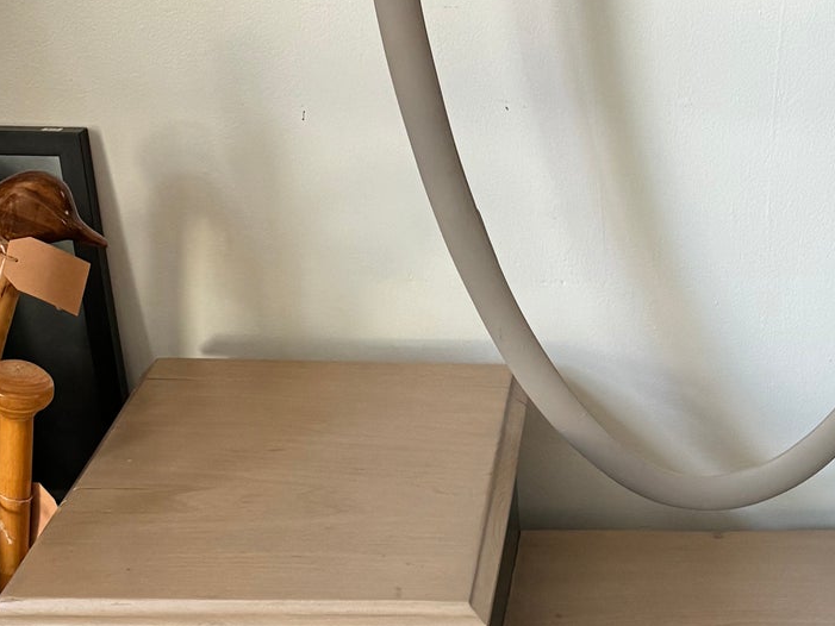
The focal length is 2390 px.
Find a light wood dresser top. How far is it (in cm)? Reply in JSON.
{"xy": [285, 506], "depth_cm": 193.8}
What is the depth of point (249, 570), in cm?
185.5
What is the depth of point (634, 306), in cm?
219.3
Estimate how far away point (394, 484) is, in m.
1.974
